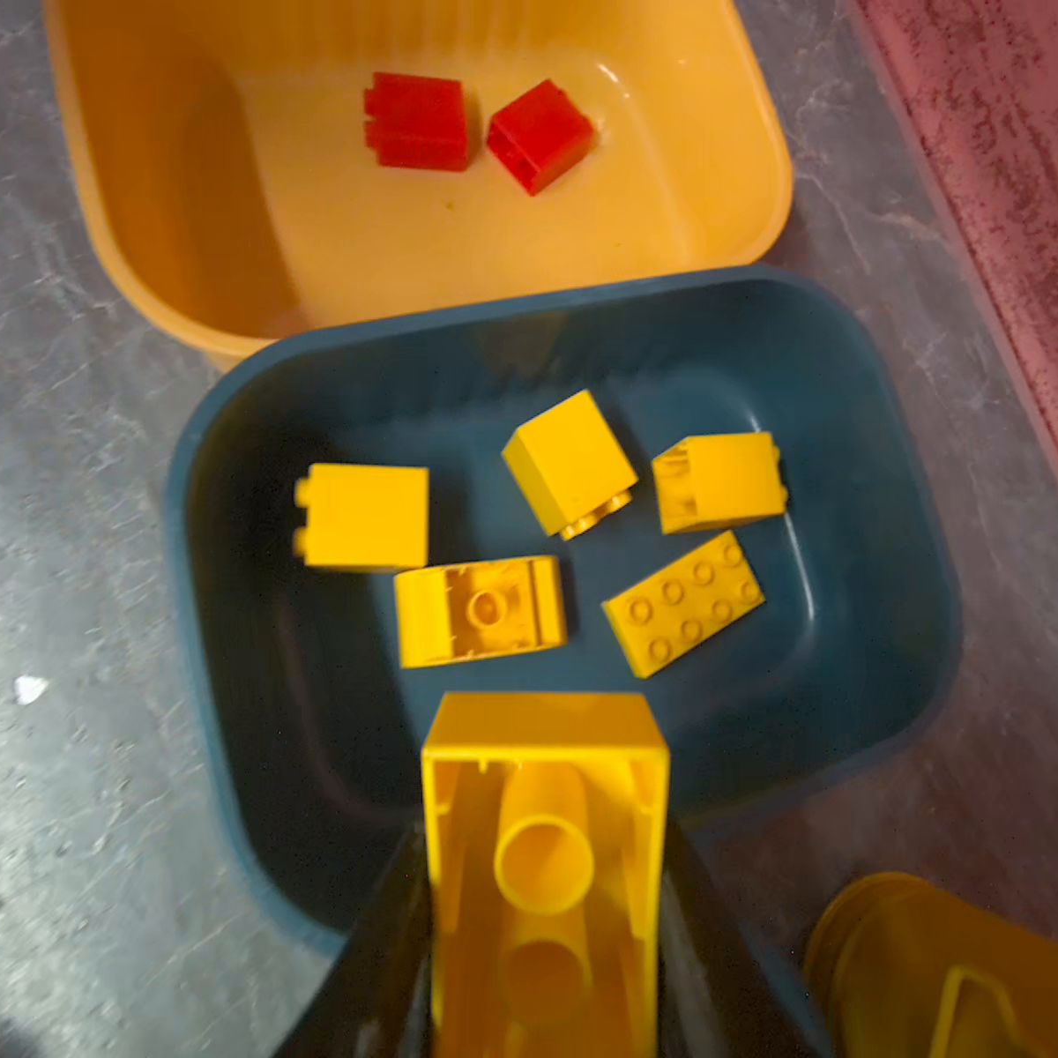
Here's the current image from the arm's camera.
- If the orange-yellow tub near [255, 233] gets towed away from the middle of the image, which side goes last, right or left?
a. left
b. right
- b
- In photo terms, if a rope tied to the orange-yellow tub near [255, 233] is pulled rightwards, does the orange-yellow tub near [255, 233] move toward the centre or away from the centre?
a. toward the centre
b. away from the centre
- a
